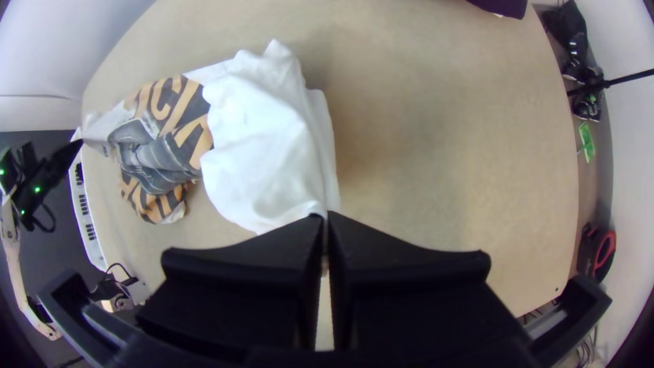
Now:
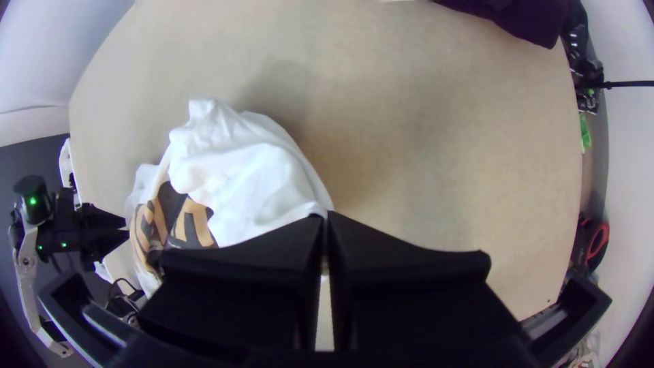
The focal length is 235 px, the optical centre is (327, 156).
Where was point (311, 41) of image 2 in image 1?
[311, 25]
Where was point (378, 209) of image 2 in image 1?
[369, 171]
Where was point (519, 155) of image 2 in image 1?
[506, 121]
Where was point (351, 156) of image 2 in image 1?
[343, 119]
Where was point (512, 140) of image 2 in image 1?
[497, 105]
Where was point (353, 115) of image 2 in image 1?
[345, 83]
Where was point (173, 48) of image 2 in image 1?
[191, 35]
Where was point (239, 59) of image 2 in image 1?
[249, 42]
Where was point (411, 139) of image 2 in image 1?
[398, 103]
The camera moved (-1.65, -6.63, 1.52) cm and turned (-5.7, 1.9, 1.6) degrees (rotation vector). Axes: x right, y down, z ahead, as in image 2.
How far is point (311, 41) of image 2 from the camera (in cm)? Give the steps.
Same point in image 1: (311, 25)
Lens distortion: too large to triangulate
Depth by eye ≈ 22.7 cm
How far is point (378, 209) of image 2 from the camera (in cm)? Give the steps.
Same point in image 1: (369, 171)
Lens distortion: small
With the camera's turn undone = (369, 171) rotated by (5.7, -1.9, -1.6) degrees = (361, 147)
Shift in y = 147 - 209 = -62 px
Pixels from centre = 147 - 156 = -9 px
Depth = (focal length * move down - pixels from centre * move ahead) / shift = (235 * (-6.63) - (-9) * 1.52) / (-62) = (-1558.05 - (-13.68)) / (-62) = -1544.37 / (-62) = 24.9 cm
